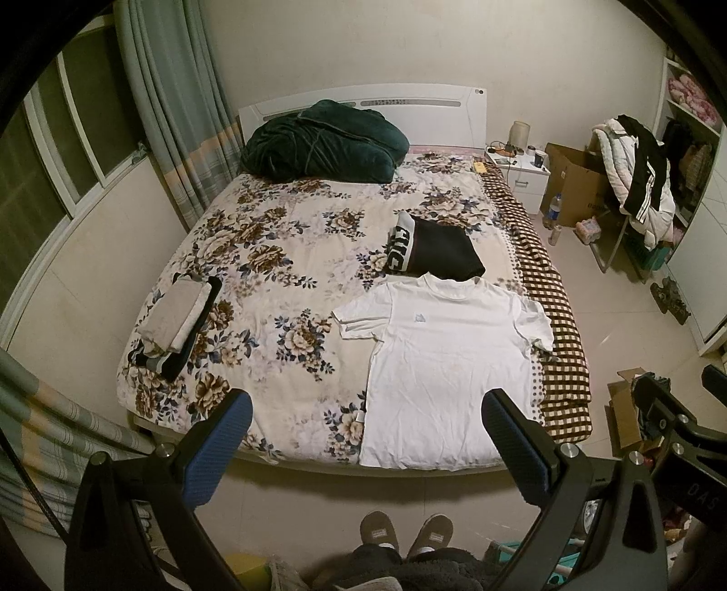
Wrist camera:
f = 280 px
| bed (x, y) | x=291, y=255 |
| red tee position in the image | Red tee not visible |
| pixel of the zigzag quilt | No zigzag quilt visible |
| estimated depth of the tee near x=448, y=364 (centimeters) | 72.3 |
